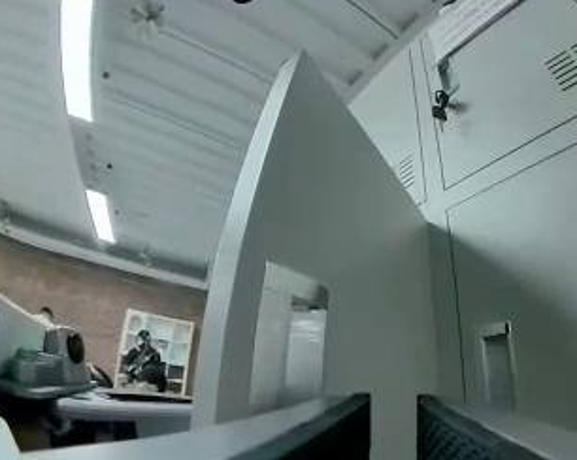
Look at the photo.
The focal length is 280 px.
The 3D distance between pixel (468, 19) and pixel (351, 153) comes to 17.5 inches.
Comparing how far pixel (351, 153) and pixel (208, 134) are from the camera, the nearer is pixel (351, 153).
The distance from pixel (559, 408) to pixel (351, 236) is 8.0 inches.
